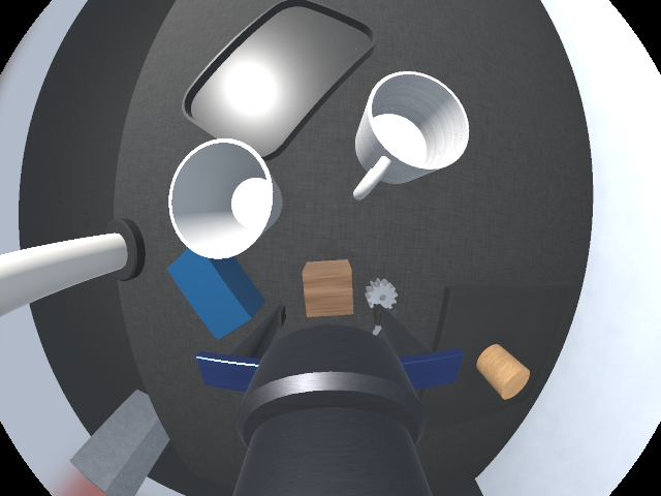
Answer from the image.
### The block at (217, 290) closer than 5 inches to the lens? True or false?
False

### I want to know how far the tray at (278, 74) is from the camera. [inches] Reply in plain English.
Maybe 8.5 inches.

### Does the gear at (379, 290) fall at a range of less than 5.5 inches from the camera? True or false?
False

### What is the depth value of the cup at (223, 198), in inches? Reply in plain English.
8.7 inches, roughly.

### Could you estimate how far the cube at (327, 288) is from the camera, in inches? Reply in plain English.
Somewhere near 8.3 inches.

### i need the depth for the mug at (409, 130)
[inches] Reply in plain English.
I'd estimate 8.9 inches.

